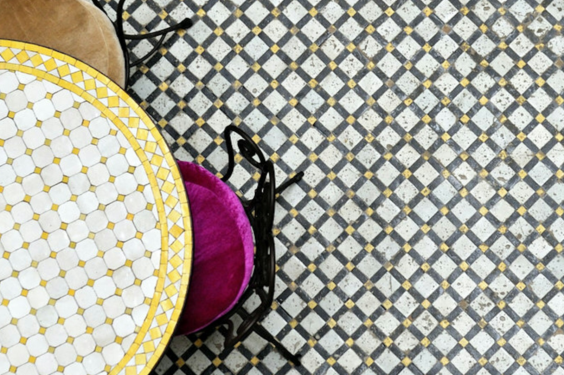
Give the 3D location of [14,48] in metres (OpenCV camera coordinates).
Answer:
(-0.86, -0.45, 3.76)

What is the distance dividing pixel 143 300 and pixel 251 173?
98cm

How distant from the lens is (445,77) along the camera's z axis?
4.44 metres

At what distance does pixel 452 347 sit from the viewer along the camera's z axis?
436 centimetres

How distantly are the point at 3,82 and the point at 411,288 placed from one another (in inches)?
66.9

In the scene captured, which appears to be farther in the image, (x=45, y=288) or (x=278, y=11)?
(x=278, y=11)

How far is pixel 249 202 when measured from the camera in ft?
14.3

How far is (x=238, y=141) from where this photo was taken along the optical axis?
4.04 meters

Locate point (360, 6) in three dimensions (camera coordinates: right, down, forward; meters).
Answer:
(0.31, -0.72, 4.50)

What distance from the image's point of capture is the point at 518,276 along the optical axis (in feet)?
14.3

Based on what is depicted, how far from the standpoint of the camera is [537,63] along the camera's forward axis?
4391mm

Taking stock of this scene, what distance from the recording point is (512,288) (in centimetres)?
435

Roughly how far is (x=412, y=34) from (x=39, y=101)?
4.99 ft

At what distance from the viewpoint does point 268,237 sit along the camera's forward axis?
3.94 metres

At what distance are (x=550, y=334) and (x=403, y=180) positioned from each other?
817 millimetres

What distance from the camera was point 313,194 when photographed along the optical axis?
4.48 meters

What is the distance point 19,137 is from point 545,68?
200 centimetres

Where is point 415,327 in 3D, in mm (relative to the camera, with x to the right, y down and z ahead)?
(512, 538, 4383)

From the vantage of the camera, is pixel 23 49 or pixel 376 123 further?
pixel 376 123

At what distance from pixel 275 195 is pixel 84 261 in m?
0.81

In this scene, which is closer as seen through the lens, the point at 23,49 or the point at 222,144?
the point at 23,49
